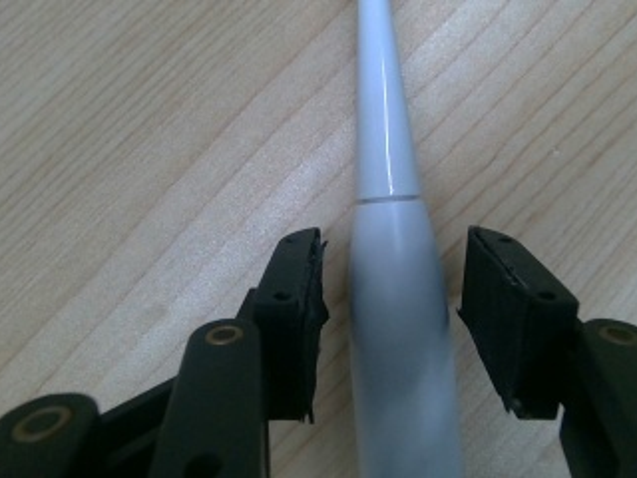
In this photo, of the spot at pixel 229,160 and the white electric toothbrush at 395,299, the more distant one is the spot at pixel 229,160.
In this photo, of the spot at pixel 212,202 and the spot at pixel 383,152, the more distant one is the spot at pixel 212,202.
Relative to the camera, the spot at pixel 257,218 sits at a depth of 11.8cm.
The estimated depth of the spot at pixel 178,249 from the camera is 12.1cm.
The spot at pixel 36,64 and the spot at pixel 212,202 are 6.1cm apart.
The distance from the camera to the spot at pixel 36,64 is 12.3cm.
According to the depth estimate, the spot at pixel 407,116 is 10.3cm from the camera.
